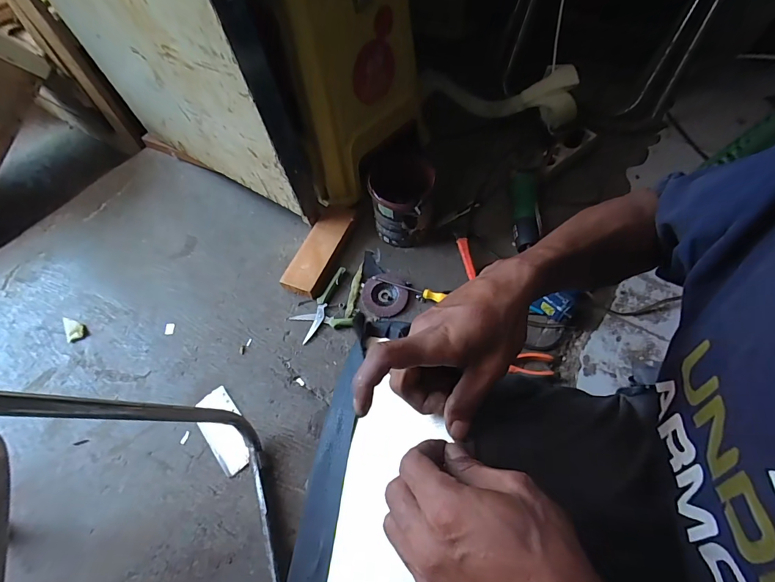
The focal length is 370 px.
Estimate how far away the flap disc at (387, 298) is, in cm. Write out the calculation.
Opposite edges: (360, 296), (409, 295)
Physical size ≈ 10.6 cm
Size in pixels = √((409 − 360)² + (296 − 295)²) = 49 px
Distance from the camera = focal length × physical size ÷ size in pixels = 370 × 10.6 ÷ 49 = 80.0 cm
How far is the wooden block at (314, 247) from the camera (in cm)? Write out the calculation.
Opposite edges: (343, 207), (296, 293)
Physical size ≈ 22.6 cm
Size in pixels = √((343 − 296)² + (293 − 207)²) = 98 px
Distance from the camera = focal length × physical size ÷ size in pixels = 370 × 22.6 ÷ 98 = 85.3 cm
